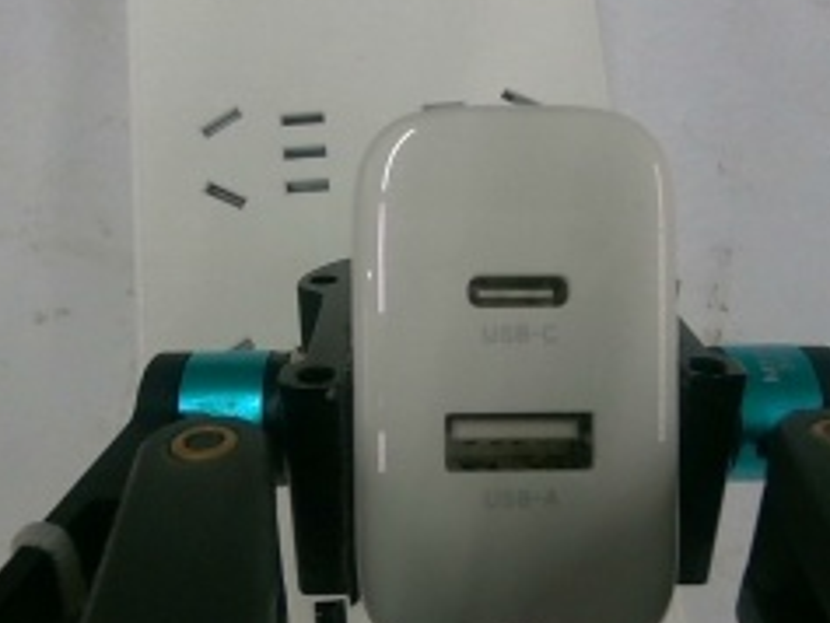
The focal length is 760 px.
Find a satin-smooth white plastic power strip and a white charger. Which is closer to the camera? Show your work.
Satin-smooth white plastic power strip: pixel (302, 40), depth ≈ 13.7 cm
White charger: pixel (516, 313), depth ≈ 7.8 cm
Compare the depths: 7.8 < 13.7
Closer to the camera: white charger
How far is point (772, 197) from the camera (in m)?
0.168
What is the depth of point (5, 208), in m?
0.160
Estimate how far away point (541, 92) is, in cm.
13.7
